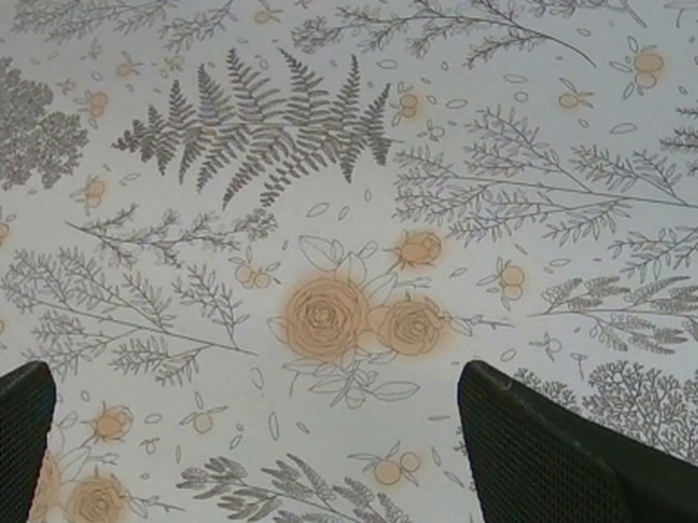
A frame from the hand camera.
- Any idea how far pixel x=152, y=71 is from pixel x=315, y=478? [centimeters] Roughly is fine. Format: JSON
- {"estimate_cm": 25}
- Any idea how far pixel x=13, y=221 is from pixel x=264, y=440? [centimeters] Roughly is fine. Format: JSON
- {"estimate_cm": 20}
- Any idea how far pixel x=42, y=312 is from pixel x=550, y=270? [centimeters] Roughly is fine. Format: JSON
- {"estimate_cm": 26}
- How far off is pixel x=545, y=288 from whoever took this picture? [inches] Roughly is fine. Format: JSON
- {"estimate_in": 13}
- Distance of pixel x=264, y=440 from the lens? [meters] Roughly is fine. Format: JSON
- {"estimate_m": 0.32}
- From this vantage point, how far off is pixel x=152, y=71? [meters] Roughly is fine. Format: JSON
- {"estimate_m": 0.41}
